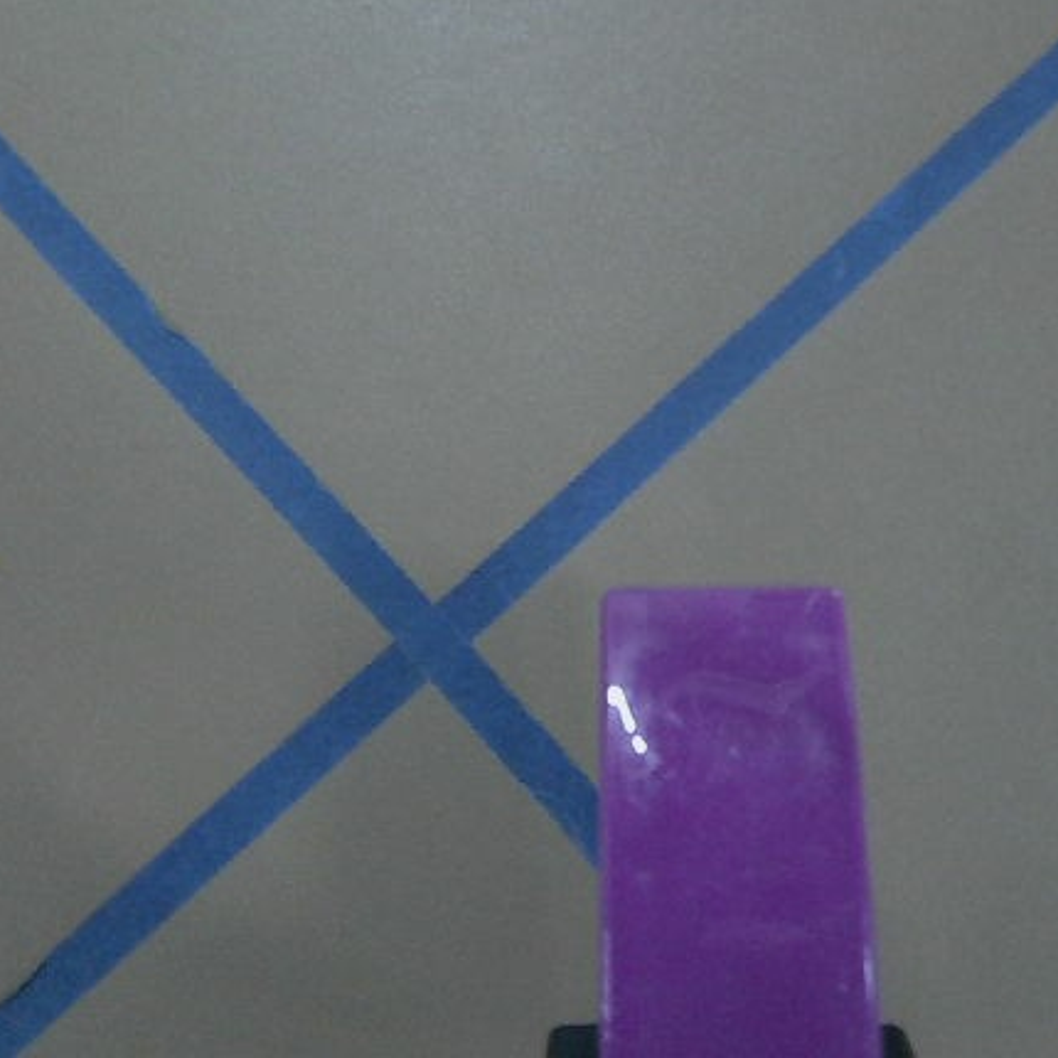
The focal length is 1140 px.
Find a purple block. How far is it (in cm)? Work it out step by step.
Position in the image: (736, 884)
Endpoints: (604, 823), (862, 823)
Size in pixels = 862 − 604 = 258 px
True size ≈ 3.1 cm
Distance = focal length × true size ÷ size in pixels = 1140 × 3.1 ÷ 258 = 13.7 cm
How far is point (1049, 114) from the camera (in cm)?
23.6
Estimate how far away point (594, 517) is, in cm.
22.0
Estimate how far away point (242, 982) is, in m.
0.20
